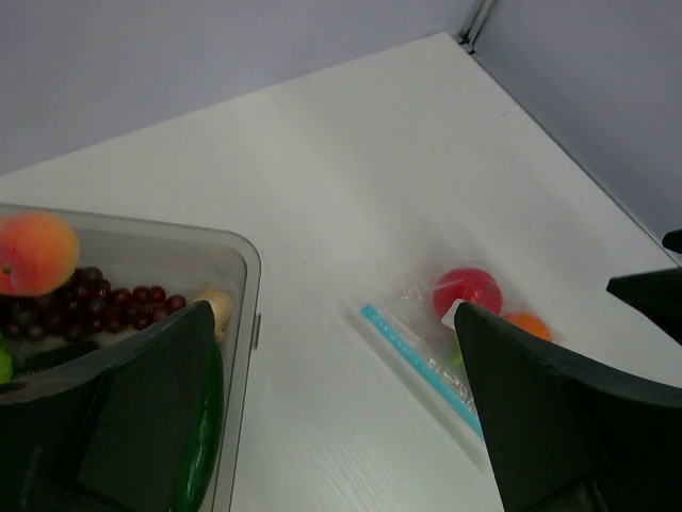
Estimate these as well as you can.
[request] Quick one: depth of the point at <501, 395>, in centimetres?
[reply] Seen from the camera, the point at <501, 395> lies at a depth of 11.0 cm.
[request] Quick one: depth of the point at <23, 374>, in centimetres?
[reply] The point at <23, 374> appears at a camera distance of 39.6 cm.
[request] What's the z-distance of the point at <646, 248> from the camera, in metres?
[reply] Relative to the camera, the point at <646, 248> sits at a depth of 0.656 m.
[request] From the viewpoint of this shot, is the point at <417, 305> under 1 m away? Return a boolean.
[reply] true
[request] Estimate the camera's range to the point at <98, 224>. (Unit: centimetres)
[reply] The camera sees the point at <98, 224> at a depth of 41.0 cm.
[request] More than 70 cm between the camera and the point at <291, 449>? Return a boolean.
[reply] false
